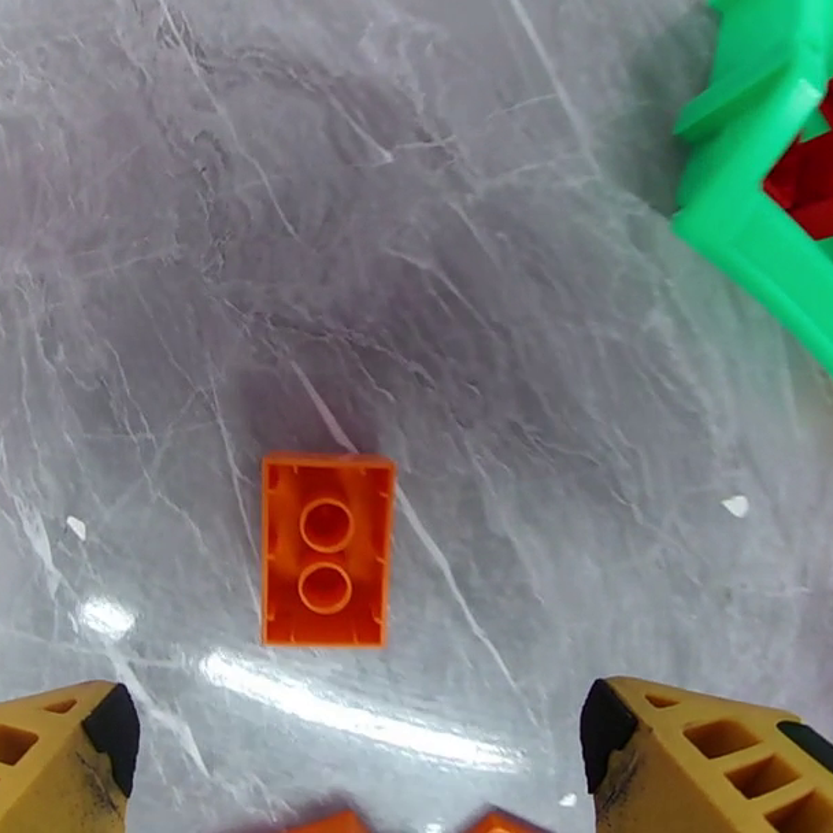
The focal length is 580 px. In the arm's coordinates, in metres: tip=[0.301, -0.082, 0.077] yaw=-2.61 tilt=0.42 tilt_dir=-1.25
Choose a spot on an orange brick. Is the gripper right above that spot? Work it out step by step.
Orange brick: pixel (326, 569)
Going straight down, the gripper lands at: (352, 614)
Offset right in the picture ≈ -0.006 m
Offset up in the picture ≈ 0.012 m
Picture right, in the arm's axes = (cos(yaw), sin(yaw)) = (cos(-2.61), sin(-2.61)) = (-0.862, -0.507)
Picture up, in the arm's axes = (-sin(yaw), cos(yaw)) = (0.507, -0.862)
Move = offset right * picture right + offset up * picture up = -0.006 * (-0.862, -0.507) + 0.012 * (0.507, -0.862) = (0.011, -0.007) m
Goal = tip + move = (0.301, -0.082) + (0.011, -0.007) = (0.312, -0.089) m
Length of the move = sqrt(0.011^2 + (-0.007)^2) = 0.013 m
Lined up (within 0.02 m)? 0.013 < 0.02, so yes
